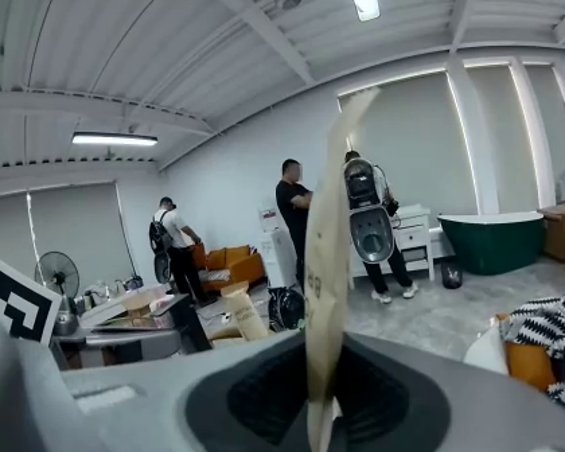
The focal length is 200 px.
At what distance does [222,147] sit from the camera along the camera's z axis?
358.9cm

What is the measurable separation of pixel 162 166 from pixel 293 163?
350.7cm

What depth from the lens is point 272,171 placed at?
10.481 feet

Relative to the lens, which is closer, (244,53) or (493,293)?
(493,293)

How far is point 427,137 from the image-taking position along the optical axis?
83.82 inches

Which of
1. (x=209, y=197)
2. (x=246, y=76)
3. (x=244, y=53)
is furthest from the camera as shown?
(x=209, y=197)

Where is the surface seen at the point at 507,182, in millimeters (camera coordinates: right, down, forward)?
(2862, -619, 1621)

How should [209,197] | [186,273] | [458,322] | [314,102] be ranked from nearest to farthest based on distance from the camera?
[458,322]
[314,102]
[186,273]
[209,197]

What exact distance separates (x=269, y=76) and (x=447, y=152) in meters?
2.608

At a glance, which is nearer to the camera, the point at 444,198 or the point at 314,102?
the point at 444,198

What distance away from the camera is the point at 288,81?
2620mm

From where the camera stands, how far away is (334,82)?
8.332 ft

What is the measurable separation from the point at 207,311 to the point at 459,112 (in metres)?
4.421

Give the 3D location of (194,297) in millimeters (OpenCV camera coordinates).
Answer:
(-1458, 1143, 3170)

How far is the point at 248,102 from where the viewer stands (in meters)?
2.999

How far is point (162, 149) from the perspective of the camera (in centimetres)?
398.5

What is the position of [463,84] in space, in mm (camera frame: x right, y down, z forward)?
(2261, -1946, 1695)

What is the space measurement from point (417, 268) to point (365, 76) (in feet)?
8.786

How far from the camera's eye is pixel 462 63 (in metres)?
1.635

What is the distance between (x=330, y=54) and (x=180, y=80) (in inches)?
73.40

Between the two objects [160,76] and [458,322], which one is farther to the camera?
[160,76]

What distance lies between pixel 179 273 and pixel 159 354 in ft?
10.850

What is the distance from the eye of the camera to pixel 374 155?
2.501 metres
